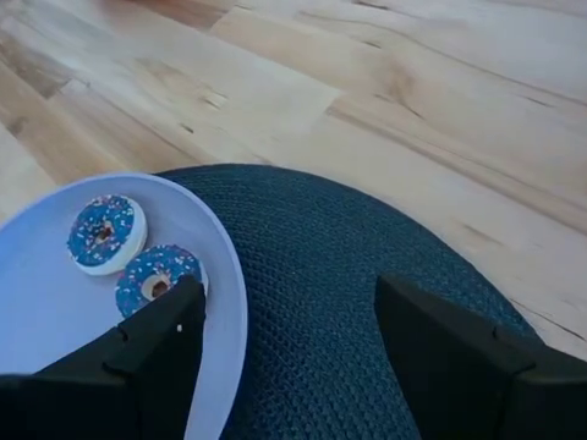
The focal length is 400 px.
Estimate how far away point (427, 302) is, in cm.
8.7
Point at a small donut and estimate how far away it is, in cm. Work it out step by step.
Location: (107, 240)
Edges: (77, 264), (138, 203)
Size in pixels = sqrt((138 - 77)^2 + (264 - 203)^2) = 86 px
True size: about 4.7 cm
Depth = focal length * true size / size in pixels = 400 * 4.7 / 86 = 21.9 cm
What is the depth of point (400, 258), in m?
0.192
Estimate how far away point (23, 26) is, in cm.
44.3
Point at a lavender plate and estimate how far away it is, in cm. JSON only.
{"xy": [22, 309], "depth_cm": 23.8}
